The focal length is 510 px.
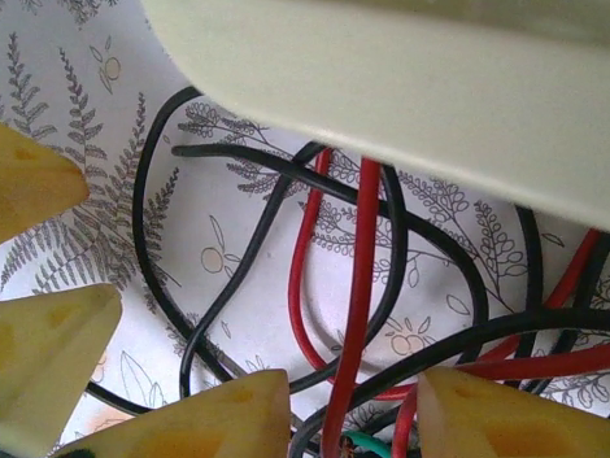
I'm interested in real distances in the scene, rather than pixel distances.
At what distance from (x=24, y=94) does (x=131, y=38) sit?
60 millimetres

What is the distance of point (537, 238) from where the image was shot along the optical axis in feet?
0.35

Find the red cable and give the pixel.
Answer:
[362,252]

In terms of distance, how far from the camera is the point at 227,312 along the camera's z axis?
0.516 feet

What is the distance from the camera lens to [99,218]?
0.18 metres

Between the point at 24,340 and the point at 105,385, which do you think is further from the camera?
the point at 105,385

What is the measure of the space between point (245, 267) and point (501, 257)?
72mm

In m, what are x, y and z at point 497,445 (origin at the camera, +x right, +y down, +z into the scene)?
(0.027, 0.031, 0.071)

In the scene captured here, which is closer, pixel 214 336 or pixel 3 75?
pixel 214 336

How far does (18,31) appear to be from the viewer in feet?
0.64

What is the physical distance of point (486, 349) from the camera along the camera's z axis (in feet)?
0.37

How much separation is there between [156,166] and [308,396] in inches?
3.34

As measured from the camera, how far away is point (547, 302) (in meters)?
0.11

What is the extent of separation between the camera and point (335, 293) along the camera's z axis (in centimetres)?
13.7

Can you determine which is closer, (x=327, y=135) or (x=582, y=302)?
(x=327, y=135)

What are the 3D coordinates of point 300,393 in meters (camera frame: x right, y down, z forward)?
(-0.001, 0.047, 0.147)

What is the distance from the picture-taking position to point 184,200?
161 mm

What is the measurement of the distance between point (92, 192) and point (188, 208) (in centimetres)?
4.4
